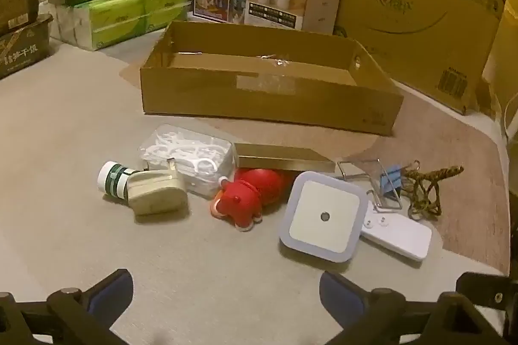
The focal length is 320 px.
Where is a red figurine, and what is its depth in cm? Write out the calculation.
Position in the image: (255, 188)
Endpoints: (233, 221), (261, 168)
Apparent size = sqrt((261 - 233)^2 + (221 - 168)^2) = 60 px
Real size: about 5.0 cm
Distance from the camera = focal length * real size / apparent size = 320 * 5.0 / 60 = 26.7 cm
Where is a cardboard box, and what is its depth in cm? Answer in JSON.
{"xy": [274, 88], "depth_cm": 34.9}
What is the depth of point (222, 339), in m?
0.205
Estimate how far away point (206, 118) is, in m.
0.384
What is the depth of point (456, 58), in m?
0.426
